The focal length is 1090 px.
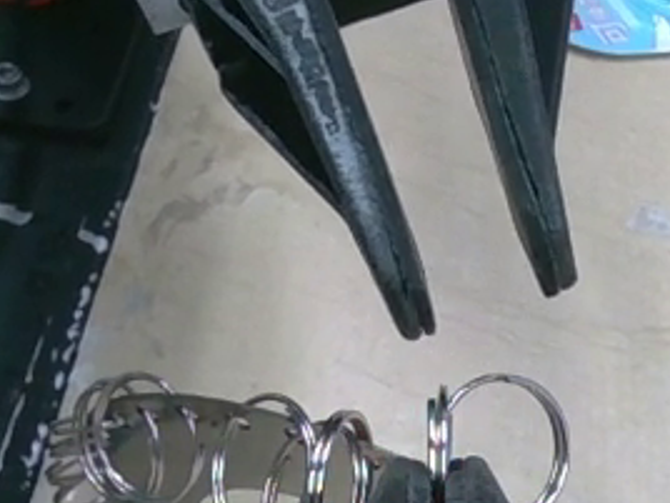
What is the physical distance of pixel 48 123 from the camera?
380 millimetres

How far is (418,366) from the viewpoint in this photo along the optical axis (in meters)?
0.336

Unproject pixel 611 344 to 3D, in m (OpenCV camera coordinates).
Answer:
(0.089, 0.030, 0.343)

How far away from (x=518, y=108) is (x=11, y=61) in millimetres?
293

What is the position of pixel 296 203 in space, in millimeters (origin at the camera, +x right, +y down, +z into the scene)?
(-12, -15, 376)

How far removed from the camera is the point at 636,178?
388mm

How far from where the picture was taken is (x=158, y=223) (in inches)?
14.56

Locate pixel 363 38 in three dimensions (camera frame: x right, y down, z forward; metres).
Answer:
(0.012, -0.081, 0.429)

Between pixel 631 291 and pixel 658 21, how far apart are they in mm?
138

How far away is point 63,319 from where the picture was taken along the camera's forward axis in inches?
13.46

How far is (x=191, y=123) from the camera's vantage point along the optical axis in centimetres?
39.7

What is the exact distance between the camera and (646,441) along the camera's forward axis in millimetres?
321

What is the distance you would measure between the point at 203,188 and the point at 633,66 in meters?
0.175

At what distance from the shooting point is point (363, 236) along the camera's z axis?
143mm

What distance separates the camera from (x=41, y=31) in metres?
0.406
